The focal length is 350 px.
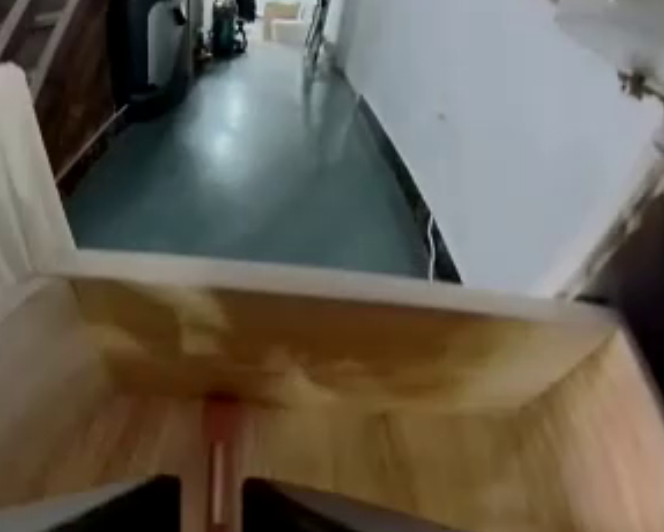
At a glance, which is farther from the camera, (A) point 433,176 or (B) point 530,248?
(A) point 433,176

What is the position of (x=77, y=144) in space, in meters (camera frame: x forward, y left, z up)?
(1.152, 1.001, 0.543)

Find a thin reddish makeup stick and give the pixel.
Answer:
(211, 431)

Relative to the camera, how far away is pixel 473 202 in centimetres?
129.4

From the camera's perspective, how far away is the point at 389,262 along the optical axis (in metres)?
1.392

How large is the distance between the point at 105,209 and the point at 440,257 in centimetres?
132.2

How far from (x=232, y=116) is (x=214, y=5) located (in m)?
1.834

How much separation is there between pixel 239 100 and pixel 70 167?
4.416ft

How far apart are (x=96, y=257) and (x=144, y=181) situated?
140.5cm

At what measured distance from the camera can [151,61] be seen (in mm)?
1566

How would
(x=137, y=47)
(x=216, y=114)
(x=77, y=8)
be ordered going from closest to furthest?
(x=77, y=8), (x=137, y=47), (x=216, y=114)

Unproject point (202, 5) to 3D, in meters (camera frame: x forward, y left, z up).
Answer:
(2.476, 0.913, 2.223)

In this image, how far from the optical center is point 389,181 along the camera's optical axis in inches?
72.48

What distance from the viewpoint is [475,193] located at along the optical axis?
1.282m

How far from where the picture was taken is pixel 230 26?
296.6 centimetres

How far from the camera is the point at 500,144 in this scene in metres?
1.160

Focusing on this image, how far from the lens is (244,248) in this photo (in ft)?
3.984

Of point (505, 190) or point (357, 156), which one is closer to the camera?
point (505, 190)
